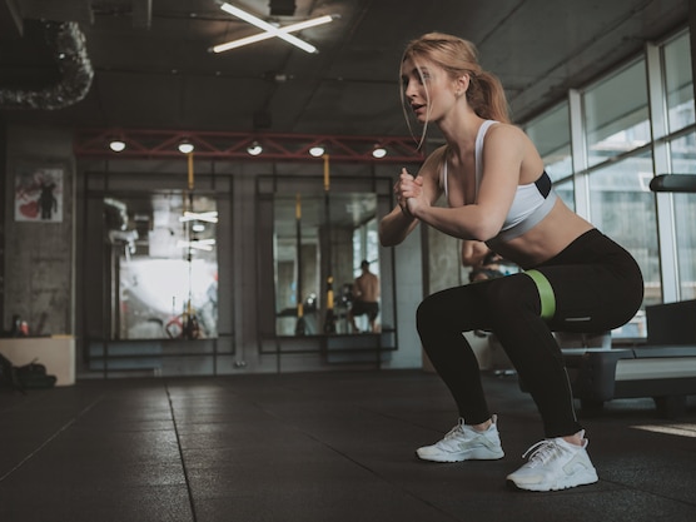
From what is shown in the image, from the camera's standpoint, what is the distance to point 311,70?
853 cm

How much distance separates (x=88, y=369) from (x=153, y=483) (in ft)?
29.0

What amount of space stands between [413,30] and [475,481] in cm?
605

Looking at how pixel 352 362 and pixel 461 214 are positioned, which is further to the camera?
pixel 352 362

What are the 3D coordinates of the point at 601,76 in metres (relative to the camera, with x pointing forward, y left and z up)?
(8.78, -2.77, 2.01)

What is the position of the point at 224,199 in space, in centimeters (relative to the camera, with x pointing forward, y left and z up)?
(1121, 171, 85)

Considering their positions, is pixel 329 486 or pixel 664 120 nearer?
pixel 329 486

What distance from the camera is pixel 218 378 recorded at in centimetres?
975

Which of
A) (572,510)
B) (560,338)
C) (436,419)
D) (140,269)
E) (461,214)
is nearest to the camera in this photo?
(572,510)

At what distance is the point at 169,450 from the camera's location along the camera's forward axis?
2.98 m

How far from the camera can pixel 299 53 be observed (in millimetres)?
7977

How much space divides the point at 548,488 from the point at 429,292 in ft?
29.0

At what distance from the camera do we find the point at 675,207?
301 inches

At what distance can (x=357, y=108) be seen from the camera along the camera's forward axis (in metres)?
9.85

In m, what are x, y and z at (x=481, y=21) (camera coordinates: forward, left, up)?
(7.29, -1.21, 2.17)

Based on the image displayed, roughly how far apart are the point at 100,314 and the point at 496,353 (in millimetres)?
5161

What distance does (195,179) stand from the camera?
36.5 feet

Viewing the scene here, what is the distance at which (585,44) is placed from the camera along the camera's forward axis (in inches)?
311

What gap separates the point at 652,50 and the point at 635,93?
0.67m

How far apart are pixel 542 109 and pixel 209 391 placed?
5.65 meters

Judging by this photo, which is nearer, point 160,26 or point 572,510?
point 572,510

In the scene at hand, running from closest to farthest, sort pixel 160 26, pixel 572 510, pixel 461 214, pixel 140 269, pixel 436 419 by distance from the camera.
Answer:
pixel 572 510 → pixel 461 214 → pixel 436 419 → pixel 160 26 → pixel 140 269

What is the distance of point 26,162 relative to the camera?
9.98 metres
